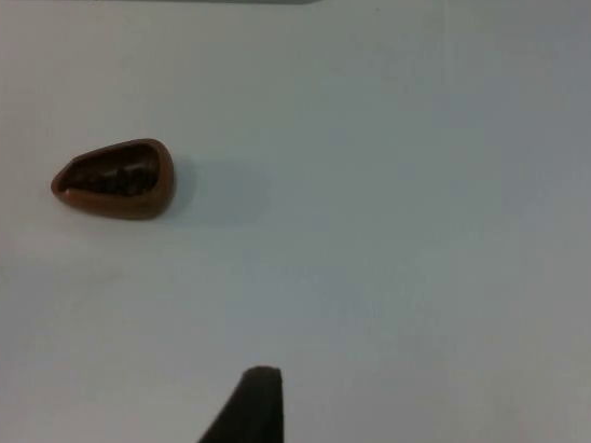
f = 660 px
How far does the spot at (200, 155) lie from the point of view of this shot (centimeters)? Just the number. 56.4
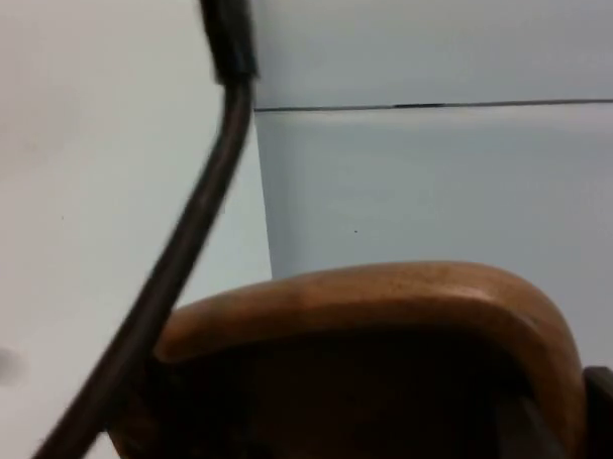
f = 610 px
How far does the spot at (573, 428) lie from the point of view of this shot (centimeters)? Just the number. 10.6
